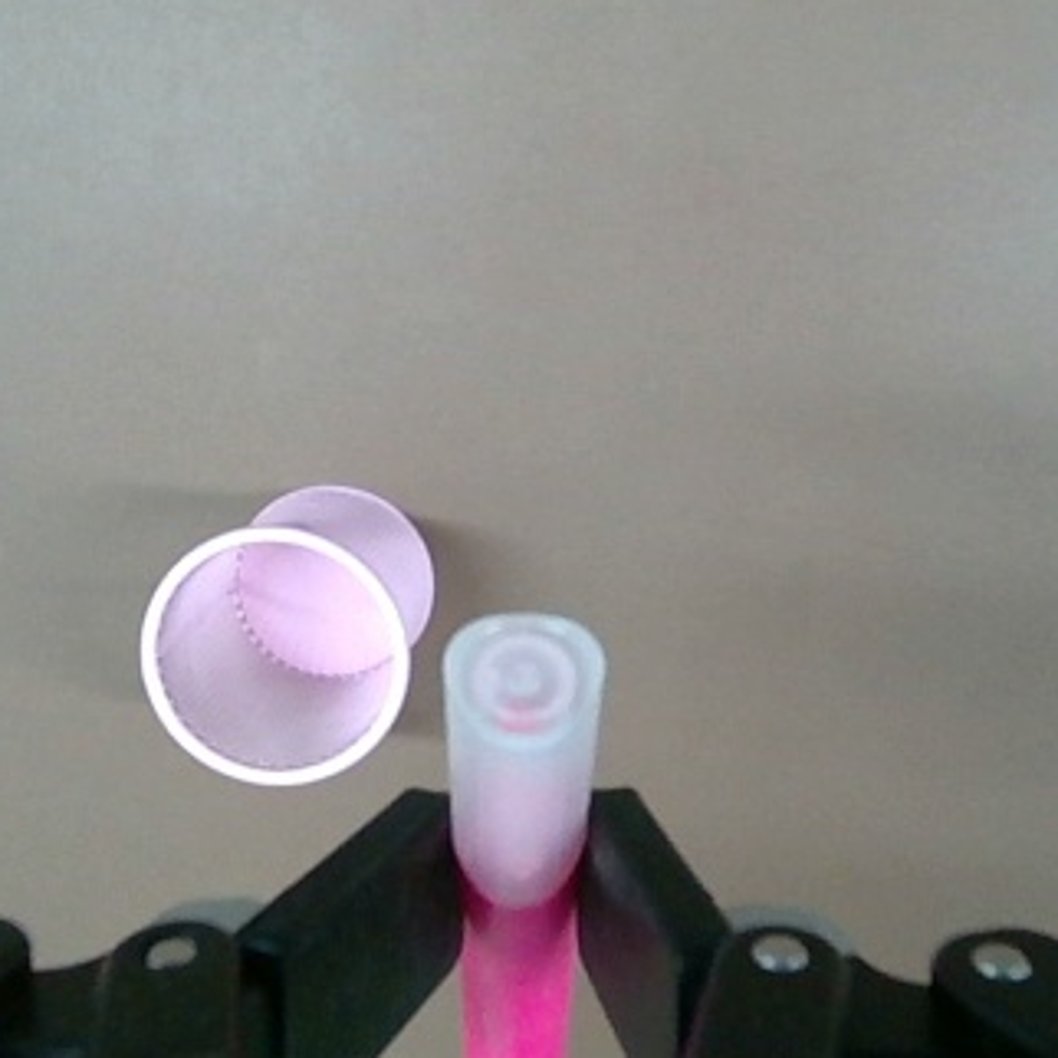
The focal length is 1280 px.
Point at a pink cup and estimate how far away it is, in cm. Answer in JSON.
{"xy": [284, 622], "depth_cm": 52.2}
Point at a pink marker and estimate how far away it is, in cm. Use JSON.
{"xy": [517, 671], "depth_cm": 12.4}
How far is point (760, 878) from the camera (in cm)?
54.1
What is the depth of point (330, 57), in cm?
49.5
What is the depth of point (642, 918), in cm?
12.6
